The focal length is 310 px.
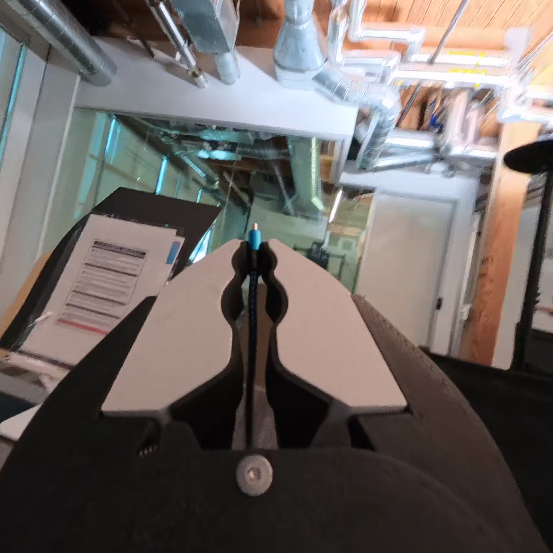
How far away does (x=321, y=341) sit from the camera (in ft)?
0.27

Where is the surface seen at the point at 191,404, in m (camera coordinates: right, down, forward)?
(-0.019, 0.027, 0.067)

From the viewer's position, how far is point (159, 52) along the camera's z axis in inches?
116.79

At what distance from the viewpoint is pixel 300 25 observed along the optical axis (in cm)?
212.8

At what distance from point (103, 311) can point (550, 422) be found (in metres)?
1.02

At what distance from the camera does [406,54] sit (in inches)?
97.74

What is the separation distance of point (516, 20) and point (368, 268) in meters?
2.62

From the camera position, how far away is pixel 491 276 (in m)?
2.60

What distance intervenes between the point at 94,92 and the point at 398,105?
9.981 ft

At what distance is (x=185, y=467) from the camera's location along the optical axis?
0.05 meters

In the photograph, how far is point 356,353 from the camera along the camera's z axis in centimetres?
7.9

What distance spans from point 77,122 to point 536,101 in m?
4.33

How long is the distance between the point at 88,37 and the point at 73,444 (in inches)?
149.72

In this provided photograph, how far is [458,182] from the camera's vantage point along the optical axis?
3874 mm

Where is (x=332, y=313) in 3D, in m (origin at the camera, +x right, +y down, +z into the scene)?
(0.016, 0.010, 0.090)

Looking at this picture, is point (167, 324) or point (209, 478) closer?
point (209, 478)

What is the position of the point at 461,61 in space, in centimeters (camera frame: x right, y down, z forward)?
(147.0, -172.9, 246.7)

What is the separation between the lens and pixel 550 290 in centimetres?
423.6

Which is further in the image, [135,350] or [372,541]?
[135,350]

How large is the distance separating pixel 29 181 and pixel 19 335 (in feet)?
11.14
